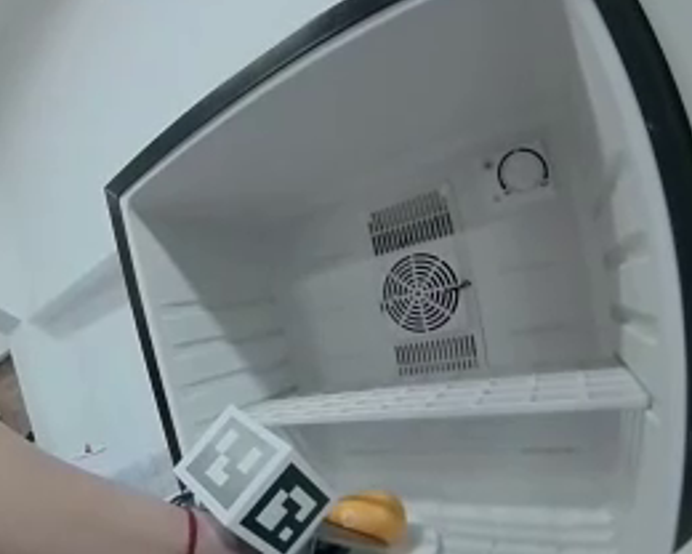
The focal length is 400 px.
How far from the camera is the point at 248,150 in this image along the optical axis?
340mm

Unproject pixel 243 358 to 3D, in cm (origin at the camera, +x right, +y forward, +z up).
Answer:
(-11.2, 43.1, -8.6)

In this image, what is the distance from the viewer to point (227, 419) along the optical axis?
0.251m

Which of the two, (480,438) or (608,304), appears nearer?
(608,304)

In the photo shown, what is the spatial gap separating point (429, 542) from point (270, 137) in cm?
39.1

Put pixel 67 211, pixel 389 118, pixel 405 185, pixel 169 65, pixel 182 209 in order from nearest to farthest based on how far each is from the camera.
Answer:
pixel 389 118, pixel 182 209, pixel 405 185, pixel 169 65, pixel 67 211

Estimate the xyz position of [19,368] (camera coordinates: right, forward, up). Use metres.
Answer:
(-1.908, 1.858, -0.415)

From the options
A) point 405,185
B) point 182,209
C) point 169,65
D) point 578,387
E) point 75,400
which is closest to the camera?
point 578,387

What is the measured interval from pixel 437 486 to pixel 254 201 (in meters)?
0.380

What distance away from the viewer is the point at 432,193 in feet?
1.449

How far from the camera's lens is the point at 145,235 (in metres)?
0.366

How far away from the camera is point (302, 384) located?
0.501m

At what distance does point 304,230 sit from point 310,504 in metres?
0.344

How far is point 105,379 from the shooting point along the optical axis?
167.7 centimetres

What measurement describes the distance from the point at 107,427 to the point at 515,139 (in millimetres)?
2051

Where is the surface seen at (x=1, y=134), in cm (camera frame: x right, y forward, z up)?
(-191.5, 193.9, 102.0)

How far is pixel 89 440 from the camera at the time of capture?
1807mm

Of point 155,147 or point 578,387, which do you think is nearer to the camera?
point 578,387

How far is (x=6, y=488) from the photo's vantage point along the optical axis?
0.466ft

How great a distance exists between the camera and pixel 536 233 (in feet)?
1.301

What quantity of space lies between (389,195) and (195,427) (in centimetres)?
31.7

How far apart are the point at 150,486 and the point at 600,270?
1.310 meters

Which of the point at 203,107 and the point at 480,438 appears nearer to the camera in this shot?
the point at 203,107
